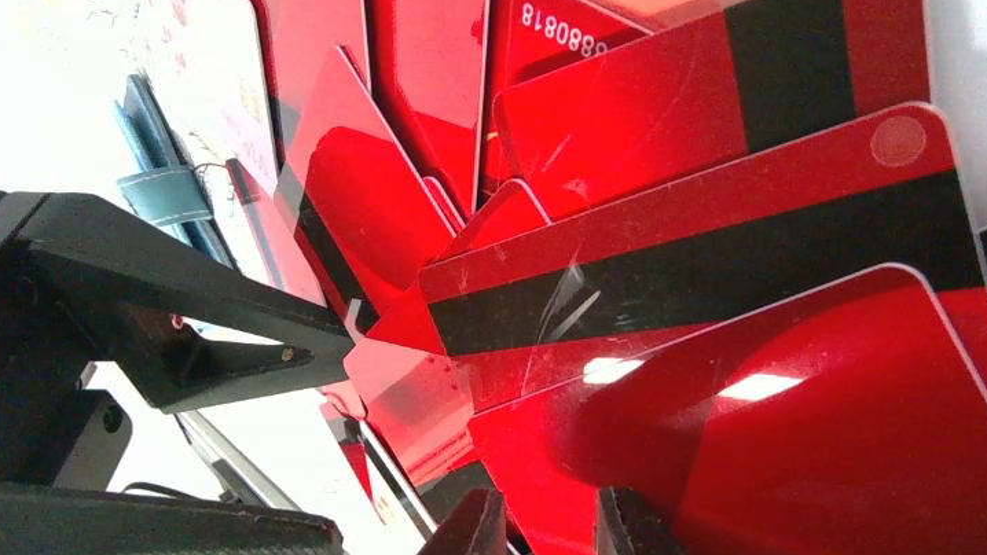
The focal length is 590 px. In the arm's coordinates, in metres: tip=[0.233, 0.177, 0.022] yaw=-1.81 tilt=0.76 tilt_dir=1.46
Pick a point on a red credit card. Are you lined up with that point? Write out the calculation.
Red credit card: at (802, 59)
Going straight down, the gripper lands at: (587, 495)
Offset right in the image ≈ 0.020 m
Offset up in the image ≈ 0.070 m
Image right, in the arm's axes = (cos(yaw), sin(yaw)) = (cos(-1.81), sin(-1.81)) = (-0.237, -0.972)
Image up, in the arm's axes = (-sin(yaw), cos(yaw)) = (0.972, -0.237)
Move = offset right × image right + offset up × image up = 0.020 × (-0.237, -0.972) + 0.070 × (0.972, -0.237) = (0.063, -0.036) m
Target = tip + move = (0.233, 0.177) + (0.063, -0.036) = (0.296, 0.141) m
Length of the move = √(0.063² + (-0.036)²) = 0.073 m
Lined up (within 0.02 m)? 0.073 ≥ 0.02, so no
